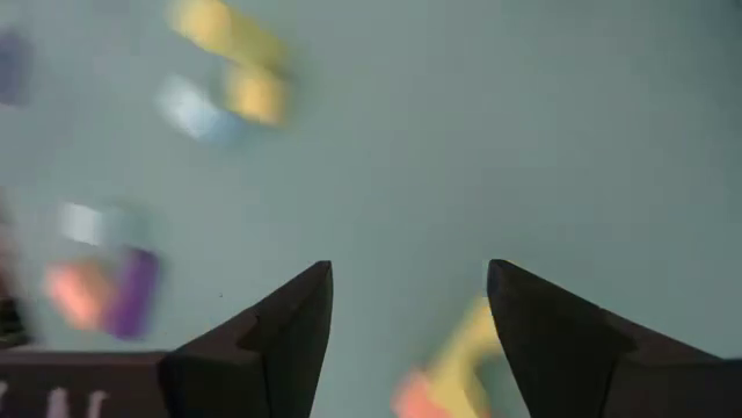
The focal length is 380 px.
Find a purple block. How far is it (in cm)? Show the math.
Location: (140, 268)
Opposite edges: (122, 338), (144, 250)
Span in pixels = sqrt((144 - 122)**2 + (338 - 250)**2) = 91 px
Actual span ~ 7.8 cm
Depth = focal length * actual span / span in pixels = 380 * 7.8 / 91 = 32.6 cm
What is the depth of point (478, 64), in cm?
19.6
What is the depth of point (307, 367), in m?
0.079
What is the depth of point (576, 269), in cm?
17.9
